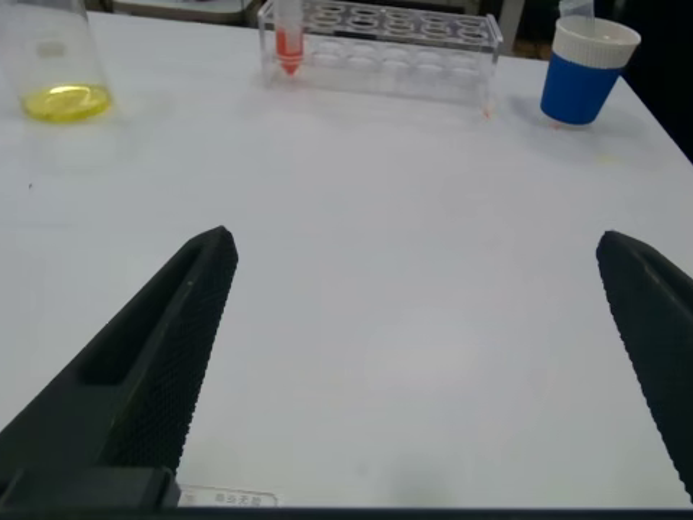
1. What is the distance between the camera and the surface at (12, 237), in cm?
32.7
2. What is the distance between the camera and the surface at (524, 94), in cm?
53.4
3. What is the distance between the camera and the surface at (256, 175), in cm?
39.3
